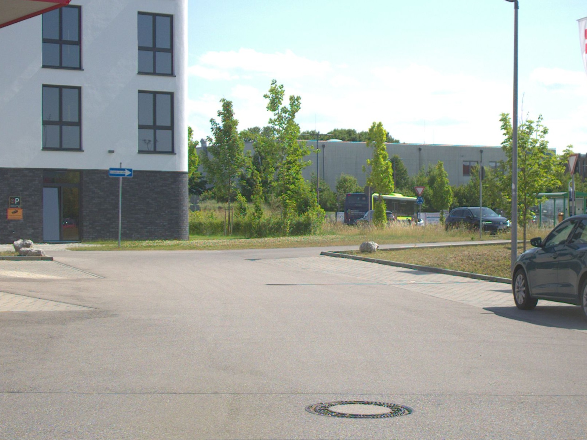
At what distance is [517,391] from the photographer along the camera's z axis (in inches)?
397

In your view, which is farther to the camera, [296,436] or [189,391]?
[189,391]

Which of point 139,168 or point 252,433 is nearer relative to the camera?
point 252,433

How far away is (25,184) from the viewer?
158ft

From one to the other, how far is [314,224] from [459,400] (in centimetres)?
4518

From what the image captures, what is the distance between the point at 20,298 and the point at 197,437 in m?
10.7

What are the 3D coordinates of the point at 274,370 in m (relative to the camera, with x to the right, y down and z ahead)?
(-0.17, 1.33, 11.16)

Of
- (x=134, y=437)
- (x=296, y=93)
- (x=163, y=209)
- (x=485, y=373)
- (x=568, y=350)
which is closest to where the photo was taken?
(x=134, y=437)

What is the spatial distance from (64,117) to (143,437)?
42295 mm

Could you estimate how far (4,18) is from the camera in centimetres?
1812

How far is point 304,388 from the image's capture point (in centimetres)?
1020

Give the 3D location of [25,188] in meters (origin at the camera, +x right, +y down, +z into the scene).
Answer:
(-10.24, -1.19, 48.04)

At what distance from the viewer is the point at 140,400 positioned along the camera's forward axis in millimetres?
9389

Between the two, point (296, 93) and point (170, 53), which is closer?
point (170, 53)

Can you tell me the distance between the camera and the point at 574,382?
35.3 feet

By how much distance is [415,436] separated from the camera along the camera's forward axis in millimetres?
8134

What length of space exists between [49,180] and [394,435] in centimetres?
4172

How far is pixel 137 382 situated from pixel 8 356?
191cm

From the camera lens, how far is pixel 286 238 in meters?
47.5

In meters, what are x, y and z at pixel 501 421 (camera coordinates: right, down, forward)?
(1.45, 1.39, 8.75)

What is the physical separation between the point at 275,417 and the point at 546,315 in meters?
9.51

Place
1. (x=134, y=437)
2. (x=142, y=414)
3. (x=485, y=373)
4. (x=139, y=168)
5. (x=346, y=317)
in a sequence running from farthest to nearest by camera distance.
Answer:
(x=139, y=168)
(x=346, y=317)
(x=485, y=373)
(x=142, y=414)
(x=134, y=437)

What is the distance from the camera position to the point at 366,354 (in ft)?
40.5
